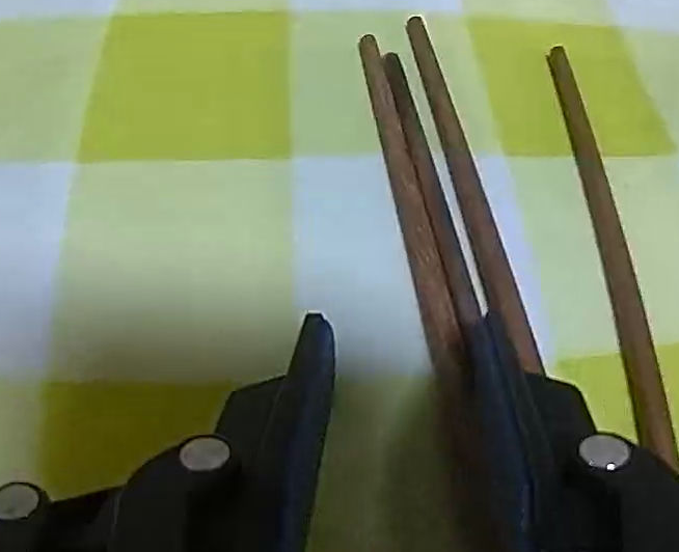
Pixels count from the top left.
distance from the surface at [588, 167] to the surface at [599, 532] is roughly 12 cm
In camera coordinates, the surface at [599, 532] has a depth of 7 cm.
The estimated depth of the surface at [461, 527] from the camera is 12 cm.
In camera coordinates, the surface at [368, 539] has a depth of 12 cm.
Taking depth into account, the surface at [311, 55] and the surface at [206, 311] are 8 cm apart.
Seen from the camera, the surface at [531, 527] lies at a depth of 7 cm.
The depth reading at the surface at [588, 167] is 16 cm.
